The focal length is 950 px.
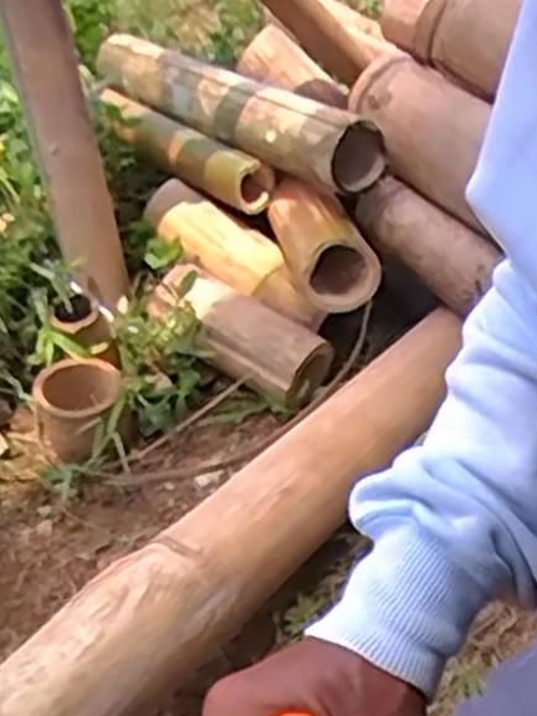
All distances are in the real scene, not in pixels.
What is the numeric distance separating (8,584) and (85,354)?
0.227m

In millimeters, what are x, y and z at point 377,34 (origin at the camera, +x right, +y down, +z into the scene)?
(140, -405, 1264)

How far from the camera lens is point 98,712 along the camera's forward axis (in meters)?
0.567

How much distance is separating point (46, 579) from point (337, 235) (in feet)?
1.319

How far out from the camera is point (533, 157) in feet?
1.166

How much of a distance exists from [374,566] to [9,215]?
2.316 feet

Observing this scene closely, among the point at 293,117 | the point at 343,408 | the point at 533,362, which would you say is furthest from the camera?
the point at 293,117

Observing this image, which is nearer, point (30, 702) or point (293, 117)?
point (30, 702)

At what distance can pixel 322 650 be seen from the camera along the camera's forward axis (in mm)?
370

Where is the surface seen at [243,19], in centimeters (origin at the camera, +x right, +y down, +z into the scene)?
(-3.0, -43.3, 130.6)

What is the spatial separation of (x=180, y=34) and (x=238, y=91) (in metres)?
0.410

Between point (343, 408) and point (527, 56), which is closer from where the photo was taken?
point (527, 56)

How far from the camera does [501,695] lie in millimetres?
249

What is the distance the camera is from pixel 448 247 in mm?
899

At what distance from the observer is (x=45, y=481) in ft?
2.840

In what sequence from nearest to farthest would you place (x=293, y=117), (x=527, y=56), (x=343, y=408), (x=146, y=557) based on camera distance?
(x=527, y=56) → (x=146, y=557) → (x=343, y=408) → (x=293, y=117)

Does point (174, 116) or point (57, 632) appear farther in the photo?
point (174, 116)

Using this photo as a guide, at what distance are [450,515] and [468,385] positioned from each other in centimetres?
6.4

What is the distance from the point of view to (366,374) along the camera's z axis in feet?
2.822

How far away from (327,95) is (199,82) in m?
0.138

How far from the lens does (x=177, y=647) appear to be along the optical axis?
0.616 meters

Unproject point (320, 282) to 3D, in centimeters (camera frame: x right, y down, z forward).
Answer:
(4.9, -6.7, 89.5)

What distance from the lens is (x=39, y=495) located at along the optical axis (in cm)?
86.5
